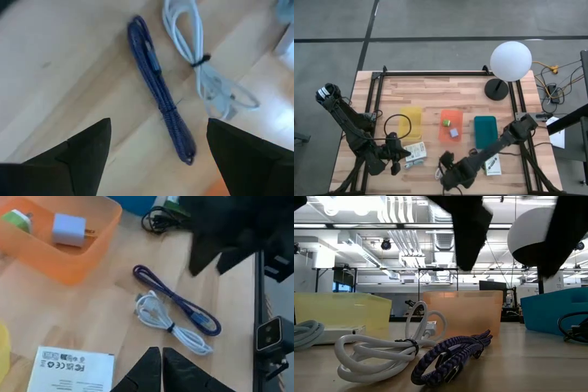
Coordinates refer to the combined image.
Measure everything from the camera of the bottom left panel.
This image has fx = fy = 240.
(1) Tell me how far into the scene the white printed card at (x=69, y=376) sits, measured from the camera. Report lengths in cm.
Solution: ~24.7 cm.
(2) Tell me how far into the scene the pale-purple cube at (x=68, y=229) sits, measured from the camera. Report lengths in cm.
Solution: ~32.6 cm.
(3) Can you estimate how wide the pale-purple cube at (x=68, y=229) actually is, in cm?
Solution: ~4.2 cm.
